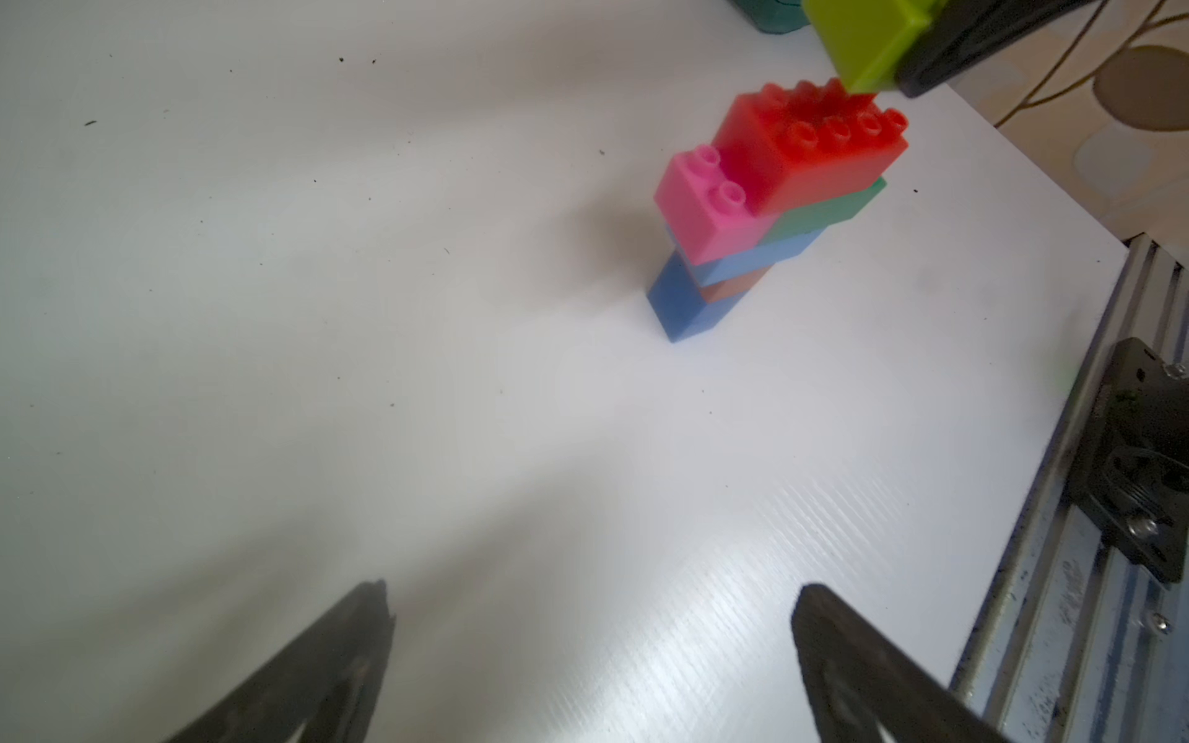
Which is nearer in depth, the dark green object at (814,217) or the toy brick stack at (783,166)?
the toy brick stack
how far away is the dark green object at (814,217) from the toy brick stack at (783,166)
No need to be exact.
4 cm
